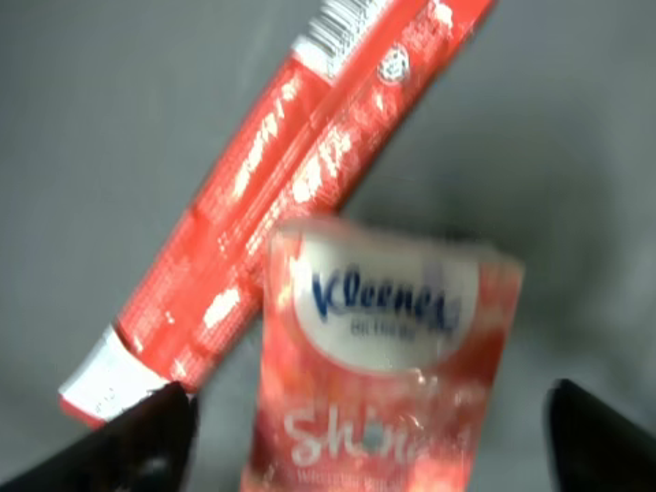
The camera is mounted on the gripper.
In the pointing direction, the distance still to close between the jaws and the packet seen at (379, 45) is 45 millimetres.
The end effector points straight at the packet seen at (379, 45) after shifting 2 millimetres right and 69 millimetres up.
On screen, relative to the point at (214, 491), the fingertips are higher.
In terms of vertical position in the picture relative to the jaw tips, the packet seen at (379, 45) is further up.
